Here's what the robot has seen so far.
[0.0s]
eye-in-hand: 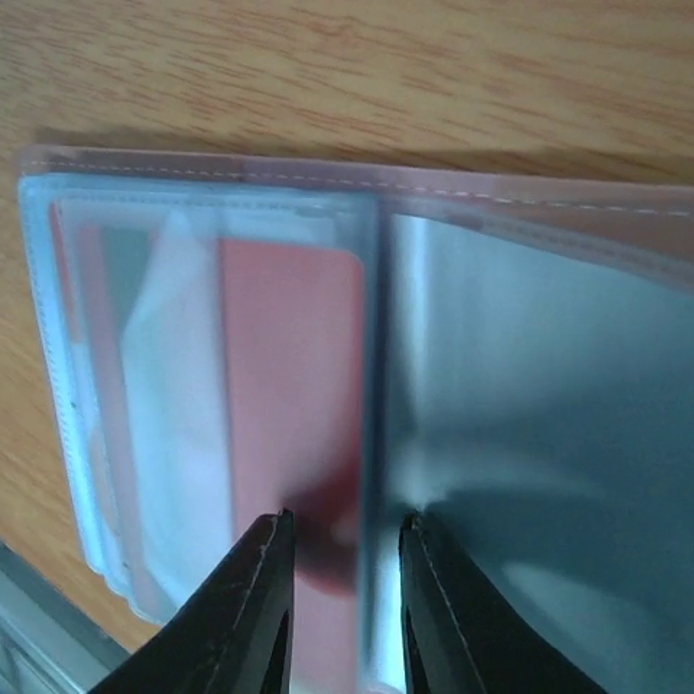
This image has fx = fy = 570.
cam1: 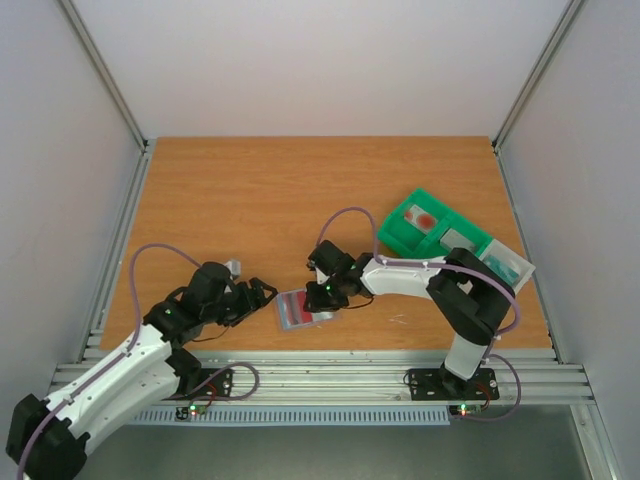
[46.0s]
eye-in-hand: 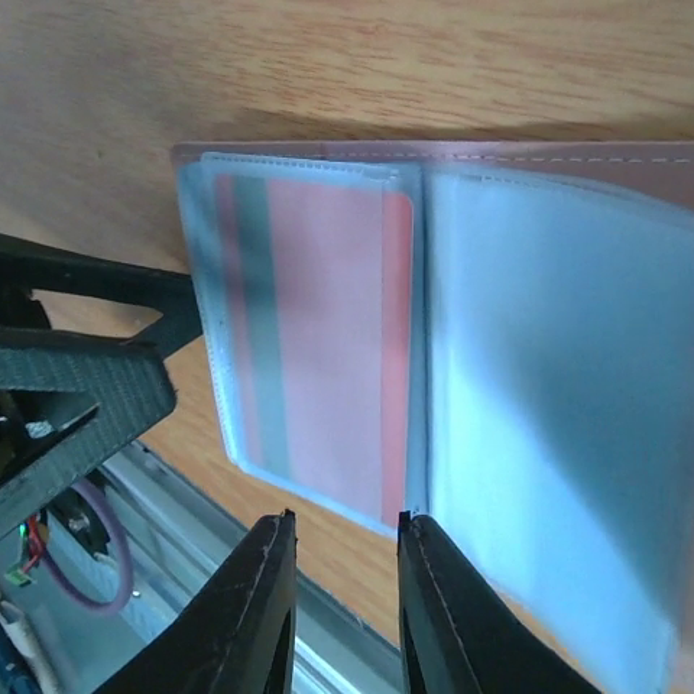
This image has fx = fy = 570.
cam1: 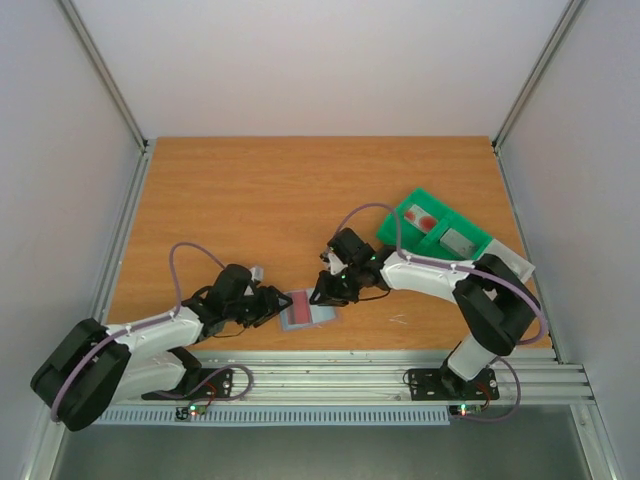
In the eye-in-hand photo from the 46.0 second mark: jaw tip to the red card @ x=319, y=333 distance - 5.4 centimeters.
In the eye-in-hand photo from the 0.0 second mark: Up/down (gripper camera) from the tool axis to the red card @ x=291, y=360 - Up.
